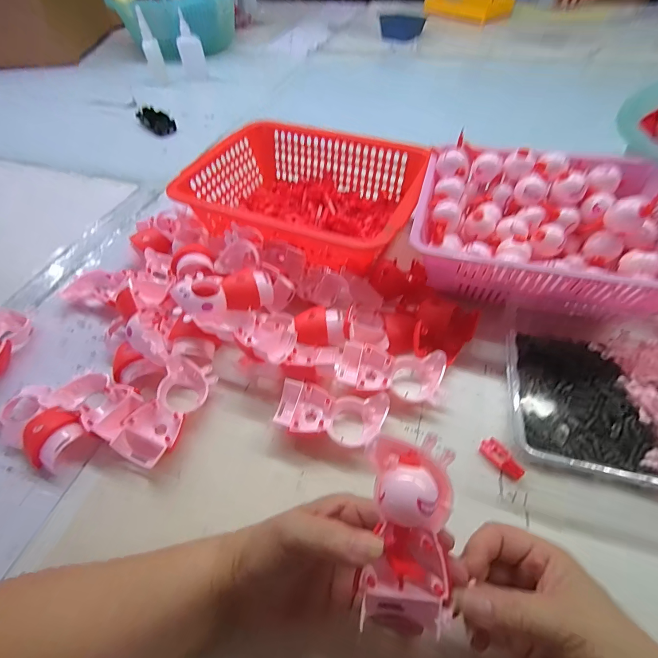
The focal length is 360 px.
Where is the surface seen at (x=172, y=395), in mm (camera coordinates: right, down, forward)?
(-162, 69, 367)

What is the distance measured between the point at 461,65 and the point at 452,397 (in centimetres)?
105.3

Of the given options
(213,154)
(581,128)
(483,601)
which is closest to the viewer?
(483,601)

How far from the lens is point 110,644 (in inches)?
8.32

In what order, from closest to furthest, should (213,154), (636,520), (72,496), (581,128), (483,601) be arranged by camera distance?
(483,601), (636,520), (72,496), (213,154), (581,128)

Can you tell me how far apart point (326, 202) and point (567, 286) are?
0.322 metres

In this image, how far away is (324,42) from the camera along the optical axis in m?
1.050

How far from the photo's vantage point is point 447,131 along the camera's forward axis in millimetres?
1099

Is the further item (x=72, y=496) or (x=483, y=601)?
(x=72, y=496)

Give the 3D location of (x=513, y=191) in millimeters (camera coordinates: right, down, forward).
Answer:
(224, -166, 431)

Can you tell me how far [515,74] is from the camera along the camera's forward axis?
0.972 meters

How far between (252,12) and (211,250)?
3.739 ft

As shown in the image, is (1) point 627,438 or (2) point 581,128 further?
(2) point 581,128

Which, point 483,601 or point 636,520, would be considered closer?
point 483,601

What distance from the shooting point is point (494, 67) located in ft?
3.197

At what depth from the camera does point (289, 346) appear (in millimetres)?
358

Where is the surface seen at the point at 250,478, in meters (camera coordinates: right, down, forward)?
(-0.071, 0.134, 0.319)

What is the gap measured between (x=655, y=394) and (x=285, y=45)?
1222mm

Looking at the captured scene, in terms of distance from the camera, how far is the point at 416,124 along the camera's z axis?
3.595 feet

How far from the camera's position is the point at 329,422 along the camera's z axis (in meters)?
0.334

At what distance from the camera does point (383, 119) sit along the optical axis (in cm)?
108.2

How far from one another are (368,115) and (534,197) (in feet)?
2.707
